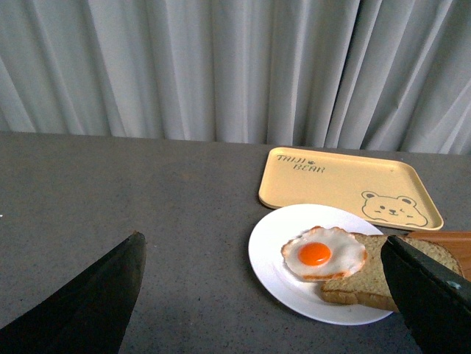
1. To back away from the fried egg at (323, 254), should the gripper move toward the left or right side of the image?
Left
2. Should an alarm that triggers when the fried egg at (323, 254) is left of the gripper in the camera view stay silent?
Yes
